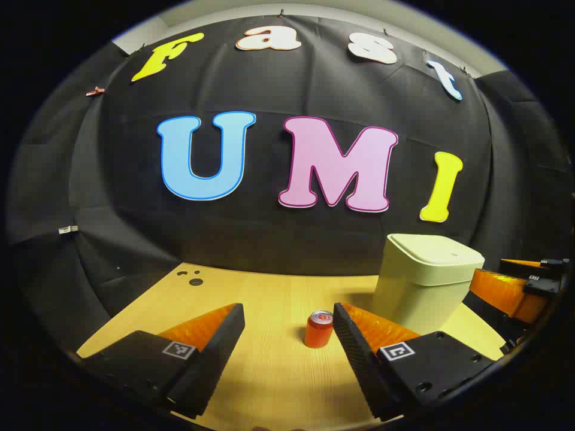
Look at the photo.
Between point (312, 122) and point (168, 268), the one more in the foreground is point (312, 122).
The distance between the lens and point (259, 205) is 605 mm.
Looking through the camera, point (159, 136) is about 518 mm away.
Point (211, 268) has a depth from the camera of 775 mm.
